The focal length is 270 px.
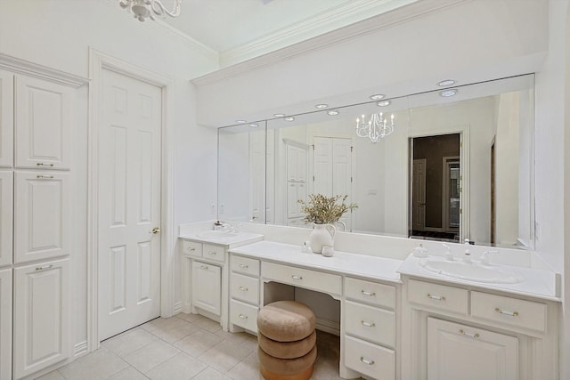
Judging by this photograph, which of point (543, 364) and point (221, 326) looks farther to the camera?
point (221, 326)

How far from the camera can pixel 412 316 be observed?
166cm

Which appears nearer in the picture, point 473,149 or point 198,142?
point 473,149

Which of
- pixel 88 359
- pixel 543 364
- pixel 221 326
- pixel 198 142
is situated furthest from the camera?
pixel 198 142

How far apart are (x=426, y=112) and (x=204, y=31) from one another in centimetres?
252

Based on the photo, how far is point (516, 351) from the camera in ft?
4.70

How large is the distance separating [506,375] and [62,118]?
11.0 ft

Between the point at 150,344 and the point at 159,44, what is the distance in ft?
9.71

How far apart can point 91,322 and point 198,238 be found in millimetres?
1117

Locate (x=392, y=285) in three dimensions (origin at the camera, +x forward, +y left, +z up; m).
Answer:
(1.73, -0.70, -0.62)

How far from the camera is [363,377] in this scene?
1.92 meters

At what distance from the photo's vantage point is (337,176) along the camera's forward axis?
2.71m

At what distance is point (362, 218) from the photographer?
2.52 m

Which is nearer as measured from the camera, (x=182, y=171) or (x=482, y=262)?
(x=482, y=262)

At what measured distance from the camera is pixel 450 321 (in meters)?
1.60

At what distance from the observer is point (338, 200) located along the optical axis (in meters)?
2.65

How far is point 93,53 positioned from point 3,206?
138 centimetres

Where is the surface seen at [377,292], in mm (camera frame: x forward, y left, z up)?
(1777, -617, -686)

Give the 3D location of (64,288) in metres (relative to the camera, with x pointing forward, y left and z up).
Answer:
(2.04, 1.69, -0.76)

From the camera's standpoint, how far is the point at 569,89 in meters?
1.24

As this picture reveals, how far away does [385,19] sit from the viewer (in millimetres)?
1921

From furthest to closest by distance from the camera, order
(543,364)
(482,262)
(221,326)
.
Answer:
1. (221,326)
2. (482,262)
3. (543,364)

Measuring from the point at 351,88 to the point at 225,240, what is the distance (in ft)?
6.10
